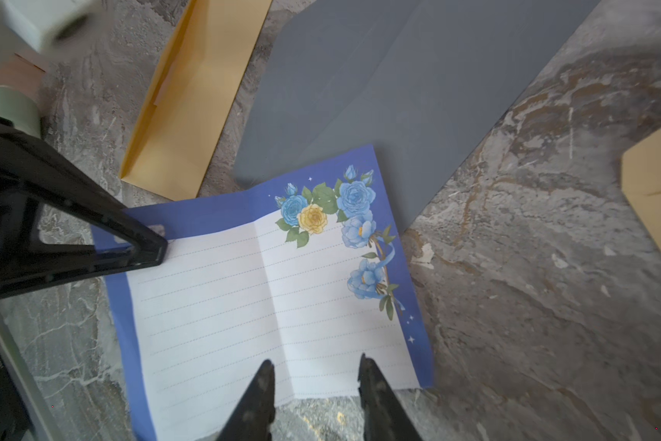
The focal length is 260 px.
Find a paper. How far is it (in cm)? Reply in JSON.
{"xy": [279, 276], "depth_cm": 17.1}
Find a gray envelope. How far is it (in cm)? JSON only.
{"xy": [402, 76], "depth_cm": 17.4}
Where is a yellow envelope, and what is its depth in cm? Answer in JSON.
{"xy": [205, 56], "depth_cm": 25.2}
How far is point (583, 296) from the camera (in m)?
0.120
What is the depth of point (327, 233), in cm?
16.3
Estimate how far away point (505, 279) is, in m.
0.132
